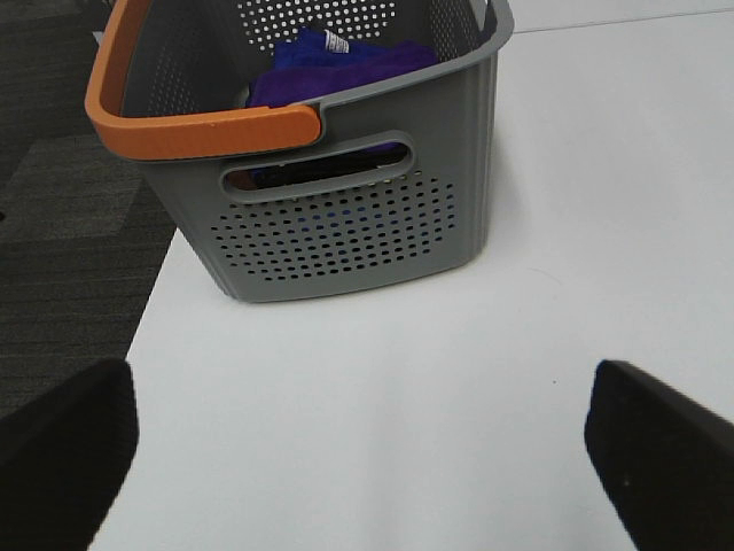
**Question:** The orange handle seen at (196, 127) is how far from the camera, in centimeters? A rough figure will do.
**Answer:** 32 cm.

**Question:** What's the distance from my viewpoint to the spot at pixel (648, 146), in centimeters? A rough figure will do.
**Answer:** 52 cm.

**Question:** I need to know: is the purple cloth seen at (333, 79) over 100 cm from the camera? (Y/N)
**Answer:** N.

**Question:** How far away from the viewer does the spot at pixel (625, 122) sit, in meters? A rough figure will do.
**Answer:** 0.54 m.

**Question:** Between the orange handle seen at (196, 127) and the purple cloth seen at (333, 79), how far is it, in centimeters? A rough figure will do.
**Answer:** 25 cm.

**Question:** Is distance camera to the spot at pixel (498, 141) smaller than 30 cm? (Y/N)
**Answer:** N.

